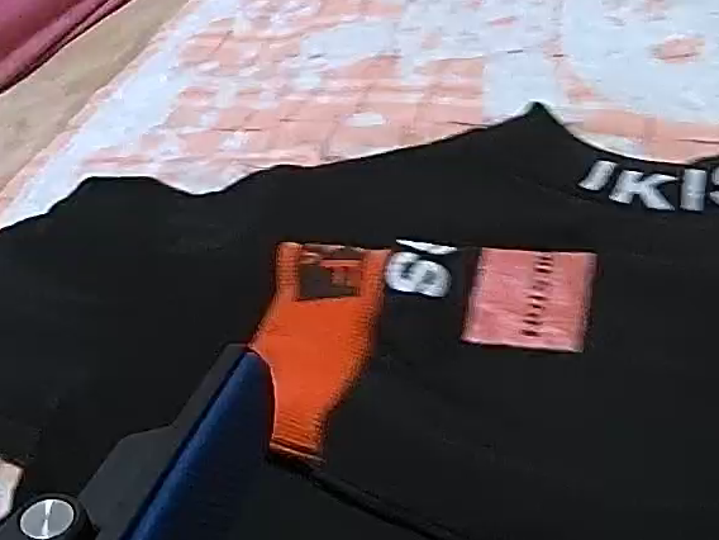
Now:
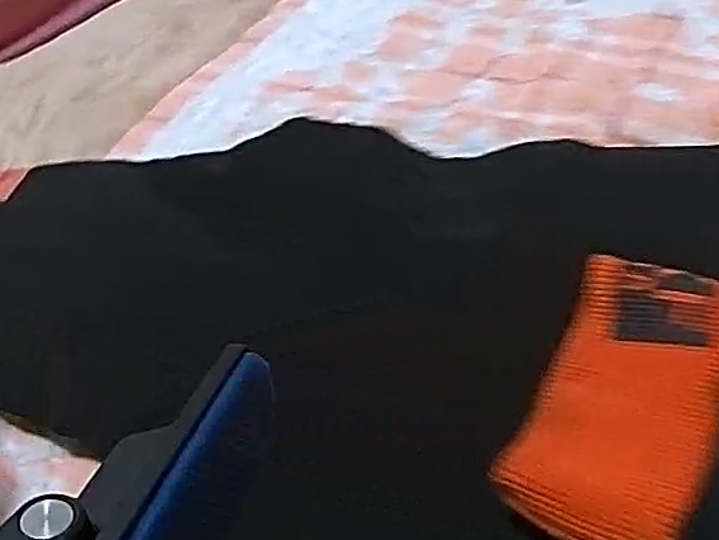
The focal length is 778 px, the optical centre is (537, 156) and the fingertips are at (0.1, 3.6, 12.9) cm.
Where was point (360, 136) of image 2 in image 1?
[135, 185]
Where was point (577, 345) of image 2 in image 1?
[274, 310]
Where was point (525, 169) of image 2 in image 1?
[252, 192]
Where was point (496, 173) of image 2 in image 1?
[231, 199]
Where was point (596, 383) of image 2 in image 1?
[286, 335]
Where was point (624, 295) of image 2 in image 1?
[301, 268]
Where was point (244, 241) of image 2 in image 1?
[63, 277]
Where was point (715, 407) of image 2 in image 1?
[362, 339]
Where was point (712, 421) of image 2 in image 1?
[359, 350]
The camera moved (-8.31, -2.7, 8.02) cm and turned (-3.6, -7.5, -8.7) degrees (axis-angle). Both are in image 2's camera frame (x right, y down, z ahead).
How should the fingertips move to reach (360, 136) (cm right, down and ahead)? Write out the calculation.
Same point in image 1: (135, 185)
Lens distortion: too large to triangulate
Depth ≈ 28.4 cm
Right of the camera ≈ -6.6 cm
Down from the camera ≈ -0.8 cm
From the fingertips = (right, down, depth) − fingertips = (-6.6, -0.8, 28.4) − (0.1, 3.6, 12.9) = (-6.7, -4.4, 15.5) cm
Between the fingers? no
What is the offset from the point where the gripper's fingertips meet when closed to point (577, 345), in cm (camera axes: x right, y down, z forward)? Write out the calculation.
Same point in image 1: (274, 310)
Lens distortion: too large to triangulate
Depth ≈ 22.3 cm
Right of the camera = (x − centre x) × depth ÷ focal length = (577 − 537) × 22.3 ÷ 778 = 1.1 cm
Down from the camera = (y − centre y) × depth ÷ focal length = (345 − 156) × 22.3 ÷ 778 = 5.4 cm
From the fingertips = (right, down, depth) − fingertips = (1.1, 5.4, 22.3) − (0.1, 3.6, 12.9) = (1.0, 1.8, 9.4) cm
Between the fingers? no
